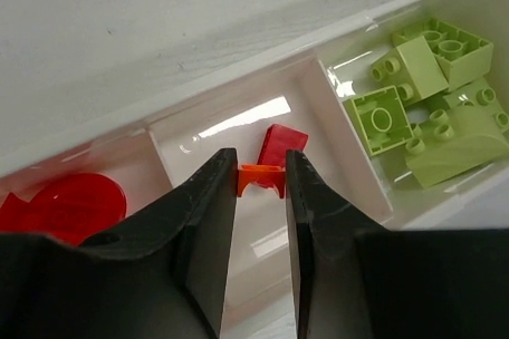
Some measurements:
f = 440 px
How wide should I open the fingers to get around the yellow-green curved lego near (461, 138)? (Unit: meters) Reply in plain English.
Side to side, the width of the yellow-green curved lego near (461, 138) is about 0.049 m.
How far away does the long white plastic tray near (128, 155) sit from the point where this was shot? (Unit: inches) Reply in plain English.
From the viewpoint of this photo, the long white plastic tray near (128, 155) is 8.6 in away.
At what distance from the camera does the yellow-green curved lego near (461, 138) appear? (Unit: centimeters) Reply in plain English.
The yellow-green curved lego near (461, 138) has a depth from the camera of 21.4 cm.
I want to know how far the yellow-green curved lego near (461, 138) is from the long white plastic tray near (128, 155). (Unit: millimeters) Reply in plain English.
As the crow flies, the yellow-green curved lego near (461, 138) to the long white plastic tray near (128, 155) is 165 mm.
